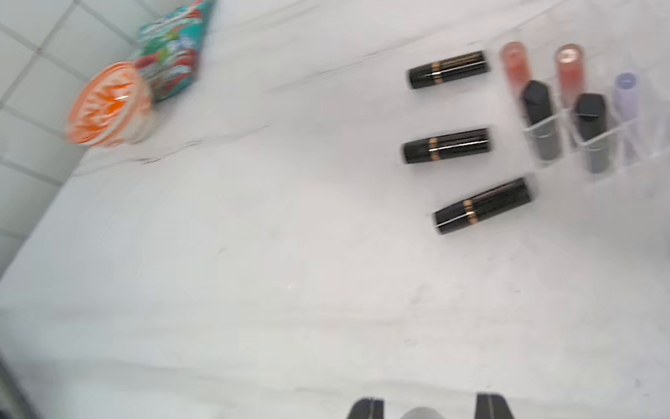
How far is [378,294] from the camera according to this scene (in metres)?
0.372

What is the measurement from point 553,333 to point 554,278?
0.119 feet

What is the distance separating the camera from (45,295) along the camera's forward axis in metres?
0.619

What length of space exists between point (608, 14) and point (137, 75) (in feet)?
1.813

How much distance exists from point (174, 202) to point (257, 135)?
122mm

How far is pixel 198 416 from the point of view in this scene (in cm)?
42.9

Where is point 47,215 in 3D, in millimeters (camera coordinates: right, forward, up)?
(-374, 687, -3)

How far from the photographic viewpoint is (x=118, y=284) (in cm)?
55.4

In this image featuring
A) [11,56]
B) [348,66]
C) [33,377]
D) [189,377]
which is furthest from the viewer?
[11,56]

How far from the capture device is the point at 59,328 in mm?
579

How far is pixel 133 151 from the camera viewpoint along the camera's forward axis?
2.105 ft

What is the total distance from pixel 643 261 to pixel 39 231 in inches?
28.48

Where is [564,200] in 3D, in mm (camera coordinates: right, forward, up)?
(179, 311, 6)

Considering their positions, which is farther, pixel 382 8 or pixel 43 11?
pixel 43 11

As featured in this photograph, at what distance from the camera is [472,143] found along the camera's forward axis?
1.164ft

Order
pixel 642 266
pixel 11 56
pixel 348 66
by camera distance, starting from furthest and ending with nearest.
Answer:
pixel 11 56 → pixel 348 66 → pixel 642 266

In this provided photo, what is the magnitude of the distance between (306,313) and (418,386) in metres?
0.120

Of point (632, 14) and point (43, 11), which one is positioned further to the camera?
point (43, 11)

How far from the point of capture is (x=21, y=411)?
0.544 metres

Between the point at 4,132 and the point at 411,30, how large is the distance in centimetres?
56.1

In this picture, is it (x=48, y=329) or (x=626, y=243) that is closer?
(x=626, y=243)

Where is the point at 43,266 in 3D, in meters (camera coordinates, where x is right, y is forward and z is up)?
(-0.352, 0.645, -0.063)

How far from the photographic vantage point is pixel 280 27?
22.78 inches
